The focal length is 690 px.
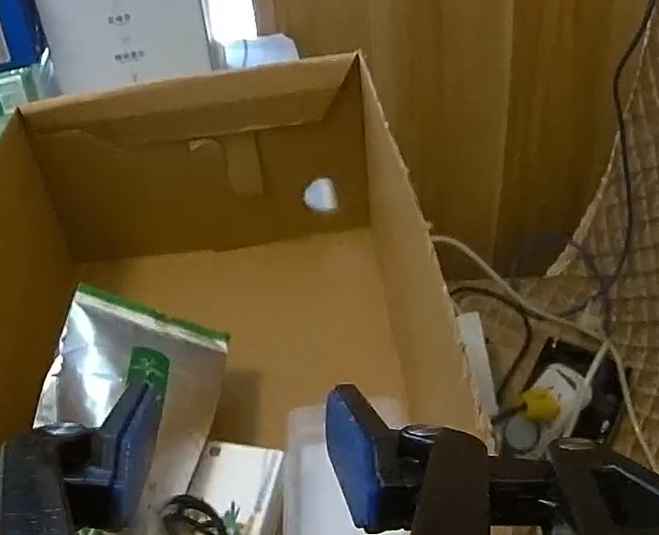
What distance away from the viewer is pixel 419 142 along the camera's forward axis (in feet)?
2.726

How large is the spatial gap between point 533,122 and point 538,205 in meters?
0.134

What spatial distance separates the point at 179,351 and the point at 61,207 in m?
0.157

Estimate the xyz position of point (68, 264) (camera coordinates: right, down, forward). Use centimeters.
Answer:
(-17.3, -0.1, 43.9)

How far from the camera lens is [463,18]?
0.732m

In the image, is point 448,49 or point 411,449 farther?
point 448,49

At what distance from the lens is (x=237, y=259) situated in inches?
18.02

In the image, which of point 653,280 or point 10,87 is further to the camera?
point 653,280

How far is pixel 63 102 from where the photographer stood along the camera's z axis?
384mm

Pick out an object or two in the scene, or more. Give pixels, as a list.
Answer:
- black cable (197,531)

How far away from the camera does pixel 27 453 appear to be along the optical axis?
3.25 inches

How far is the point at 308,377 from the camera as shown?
0.390 metres

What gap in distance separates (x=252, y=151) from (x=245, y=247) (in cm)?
7.5

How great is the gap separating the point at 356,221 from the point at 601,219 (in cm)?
47.9

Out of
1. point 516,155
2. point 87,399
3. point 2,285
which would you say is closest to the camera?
point 87,399

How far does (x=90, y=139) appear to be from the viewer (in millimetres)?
399

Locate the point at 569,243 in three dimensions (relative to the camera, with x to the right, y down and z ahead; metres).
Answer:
(0.322, -0.030, 0.894)

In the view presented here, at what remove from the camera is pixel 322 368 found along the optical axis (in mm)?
394
